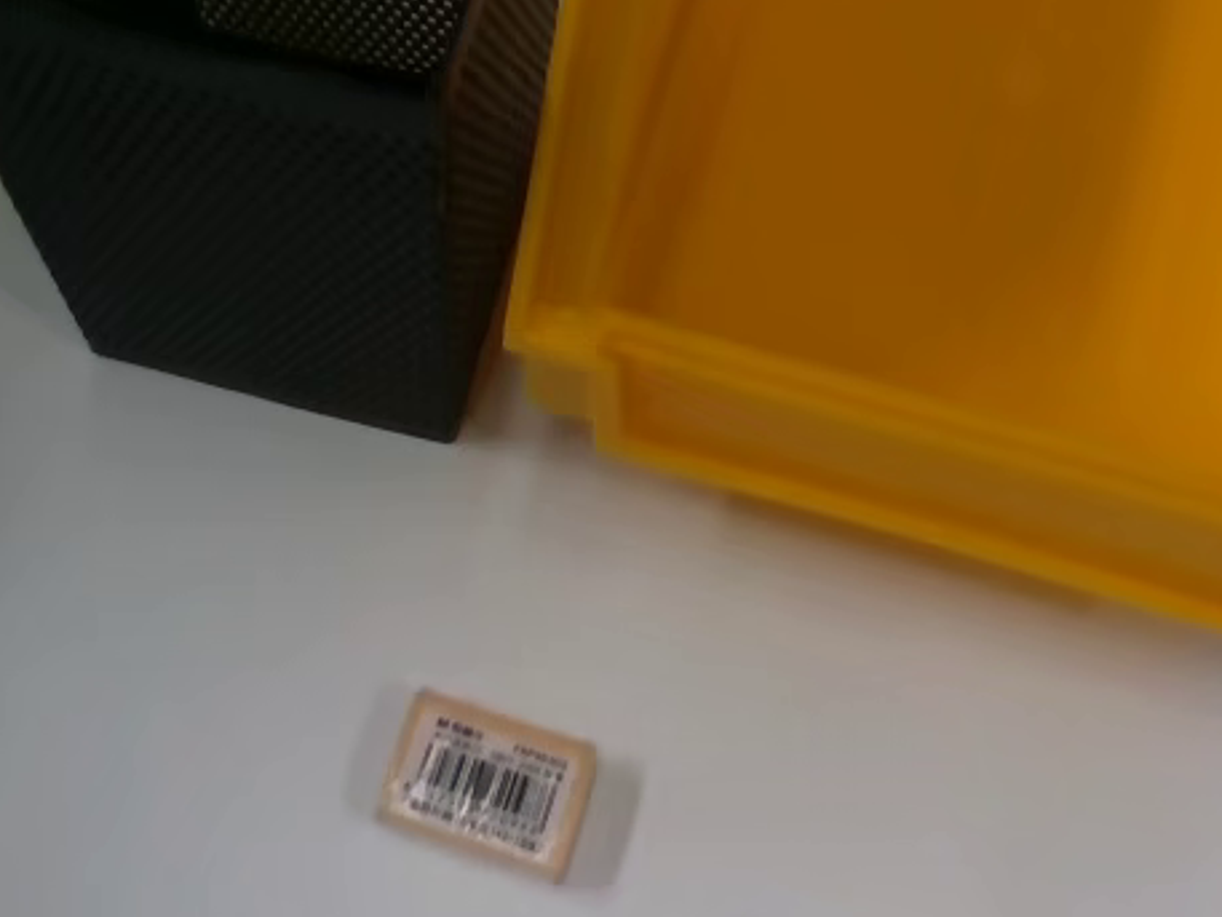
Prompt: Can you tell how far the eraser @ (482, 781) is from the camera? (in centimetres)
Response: Around 26.3 cm.

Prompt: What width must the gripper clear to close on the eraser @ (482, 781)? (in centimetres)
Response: Around 2.2 cm.

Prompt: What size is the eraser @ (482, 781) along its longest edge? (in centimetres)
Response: Around 3.2 cm.

